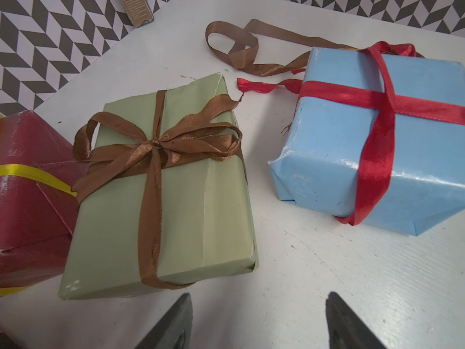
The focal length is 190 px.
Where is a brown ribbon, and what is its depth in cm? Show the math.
Location: (192, 142)
Opposite edges: (148, 285), (161, 90)
Apparent size = sqrt((161 - 148)^2 + (285 - 90)^2) = 195 px
Real size ≈ 16.4 cm
Depth = focal length * real size / apparent size = 190 * 16.4 / 195 = 16.0 cm
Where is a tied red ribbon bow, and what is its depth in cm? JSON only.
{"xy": [378, 149], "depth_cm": 13.2}
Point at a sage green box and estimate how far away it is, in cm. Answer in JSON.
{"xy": [208, 238], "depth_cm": 13.4}
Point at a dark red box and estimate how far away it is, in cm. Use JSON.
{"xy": [14, 217], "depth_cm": 14.3}
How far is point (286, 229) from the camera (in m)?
0.20
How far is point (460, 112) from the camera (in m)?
0.14
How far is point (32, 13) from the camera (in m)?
0.28
